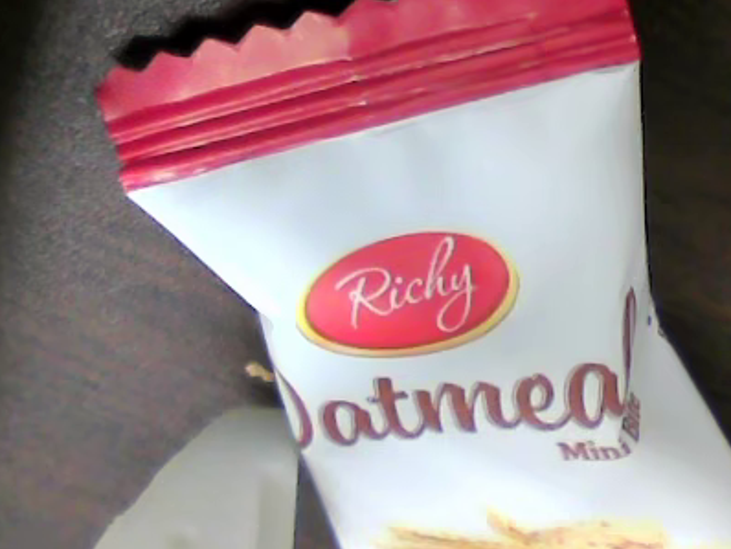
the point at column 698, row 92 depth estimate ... 11.0 cm
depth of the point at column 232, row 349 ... 12.9 cm
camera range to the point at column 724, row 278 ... 12.0 cm
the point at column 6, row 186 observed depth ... 12.2 cm
